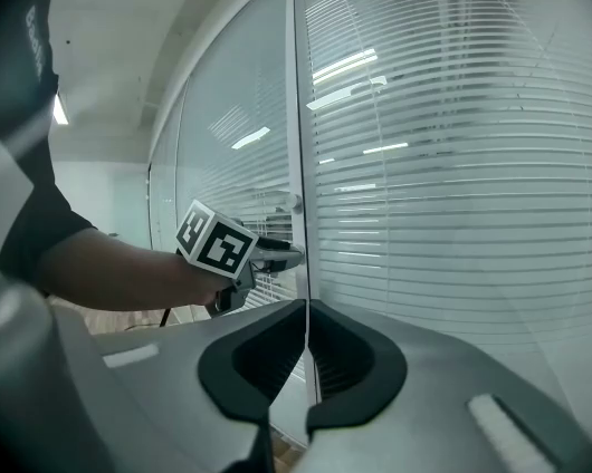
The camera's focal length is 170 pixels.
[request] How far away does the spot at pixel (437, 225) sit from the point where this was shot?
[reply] 0.169 metres
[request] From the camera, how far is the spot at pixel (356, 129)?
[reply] 0.212 metres
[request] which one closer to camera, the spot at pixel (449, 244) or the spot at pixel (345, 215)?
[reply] the spot at pixel (449, 244)
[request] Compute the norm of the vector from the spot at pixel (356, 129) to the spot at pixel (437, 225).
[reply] 0.176 metres
